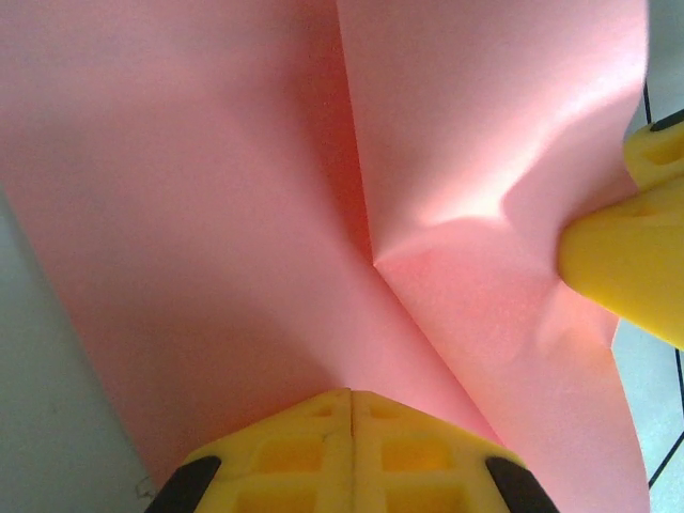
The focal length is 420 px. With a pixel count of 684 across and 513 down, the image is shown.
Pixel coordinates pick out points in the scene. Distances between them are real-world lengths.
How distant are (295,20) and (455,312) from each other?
72 mm

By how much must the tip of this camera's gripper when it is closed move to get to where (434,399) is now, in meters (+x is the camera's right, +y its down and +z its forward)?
(0.023, 0.003, 0.017)

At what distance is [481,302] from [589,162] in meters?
0.036

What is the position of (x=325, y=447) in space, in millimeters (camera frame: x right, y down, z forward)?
(-2, 30, 68)

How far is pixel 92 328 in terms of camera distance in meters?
0.068

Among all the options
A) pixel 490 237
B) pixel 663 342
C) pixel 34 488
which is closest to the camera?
pixel 34 488

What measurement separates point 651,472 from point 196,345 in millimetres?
213

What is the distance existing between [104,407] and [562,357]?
10.3 cm

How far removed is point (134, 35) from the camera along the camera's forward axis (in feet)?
0.228

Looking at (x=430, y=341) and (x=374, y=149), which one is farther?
(x=430, y=341)

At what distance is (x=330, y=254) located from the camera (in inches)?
3.62

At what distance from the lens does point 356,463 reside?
6.3cm

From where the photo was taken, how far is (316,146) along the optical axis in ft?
0.292

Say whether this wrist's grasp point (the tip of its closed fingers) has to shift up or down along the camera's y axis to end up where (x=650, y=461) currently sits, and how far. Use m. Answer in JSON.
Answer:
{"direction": "down", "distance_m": 0.055}

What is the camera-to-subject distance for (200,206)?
77mm

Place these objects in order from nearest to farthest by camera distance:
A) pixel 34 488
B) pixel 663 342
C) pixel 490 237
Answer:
1. pixel 34 488
2. pixel 490 237
3. pixel 663 342

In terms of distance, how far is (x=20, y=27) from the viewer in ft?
0.202

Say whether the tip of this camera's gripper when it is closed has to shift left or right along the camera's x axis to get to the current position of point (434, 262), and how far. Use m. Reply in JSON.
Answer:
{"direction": "right", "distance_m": 0.019}

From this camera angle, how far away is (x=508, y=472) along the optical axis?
60 mm

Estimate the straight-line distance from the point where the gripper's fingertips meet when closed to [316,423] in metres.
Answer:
0.020

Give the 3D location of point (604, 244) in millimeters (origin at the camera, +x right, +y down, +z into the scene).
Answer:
(53, -3, 84)

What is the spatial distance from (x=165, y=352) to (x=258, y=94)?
51 mm

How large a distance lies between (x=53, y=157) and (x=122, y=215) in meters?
0.013

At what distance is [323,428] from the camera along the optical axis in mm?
73

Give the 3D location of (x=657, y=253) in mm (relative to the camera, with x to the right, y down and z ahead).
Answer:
(58, -1, 77)

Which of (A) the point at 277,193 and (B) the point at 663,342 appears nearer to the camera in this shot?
(A) the point at 277,193

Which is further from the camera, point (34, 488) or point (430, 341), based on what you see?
point (430, 341)
